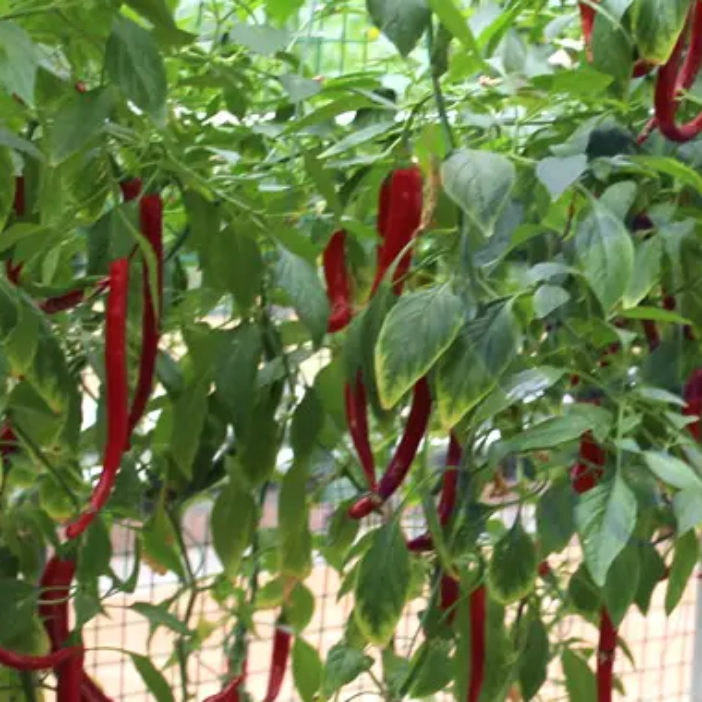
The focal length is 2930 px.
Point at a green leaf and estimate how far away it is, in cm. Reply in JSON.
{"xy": [383, 584], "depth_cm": 171.8}
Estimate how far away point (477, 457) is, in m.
1.77
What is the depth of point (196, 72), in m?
1.85
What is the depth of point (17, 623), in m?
1.77
